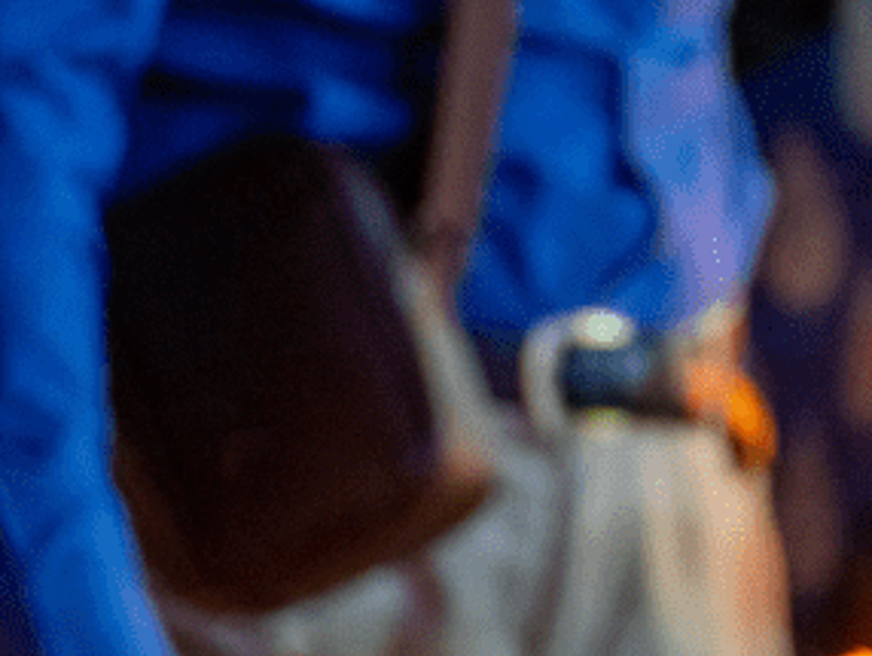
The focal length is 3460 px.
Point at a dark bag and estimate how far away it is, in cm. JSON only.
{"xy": [285, 376], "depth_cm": 188.4}
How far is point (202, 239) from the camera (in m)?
1.898
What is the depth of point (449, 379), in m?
1.904
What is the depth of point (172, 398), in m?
1.911
